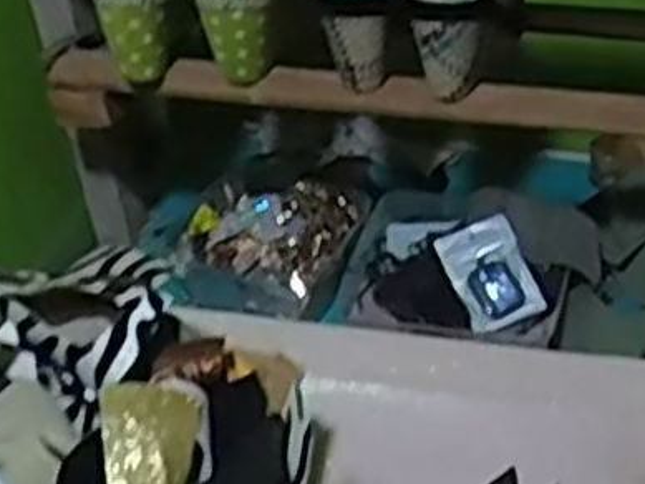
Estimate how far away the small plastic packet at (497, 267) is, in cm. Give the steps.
Edge pixels: (466, 224), (513, 326)
Actual span ≈ 10.0 cm
Span in pixels = √((513 - 466)² + (326 - 224)²) = 112 px
Focal length ≈ 1130 px
Distance from the camera = focal length × actual span / span in pixels = 1130 × 10.0 / 112 = 100.9 cm
